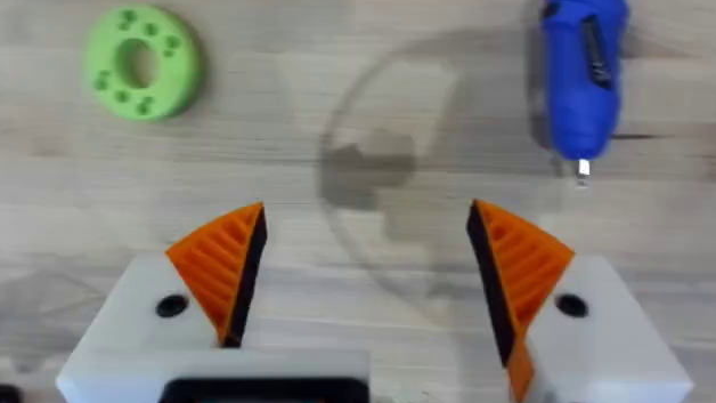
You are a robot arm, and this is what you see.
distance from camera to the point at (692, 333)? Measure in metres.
Measured from the camera, the point at (692, 333) is 0.358 metres away.
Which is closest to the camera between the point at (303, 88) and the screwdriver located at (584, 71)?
In the comparison between the point at (303, 88) and the screwdriver located at (584, 71), the closer to the camera is the screwdriver located at (584, 71).
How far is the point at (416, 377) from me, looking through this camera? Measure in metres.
The z-distance from the camera to the point at (416, 377) is 0.395 metres.
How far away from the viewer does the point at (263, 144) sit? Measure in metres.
The scene depth at the point at (263, 144) is 0.353 metres.
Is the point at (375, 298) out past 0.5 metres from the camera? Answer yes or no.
No.
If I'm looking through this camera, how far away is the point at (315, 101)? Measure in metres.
From the lens, the point at (315, 101) is about 0.339 metres away.
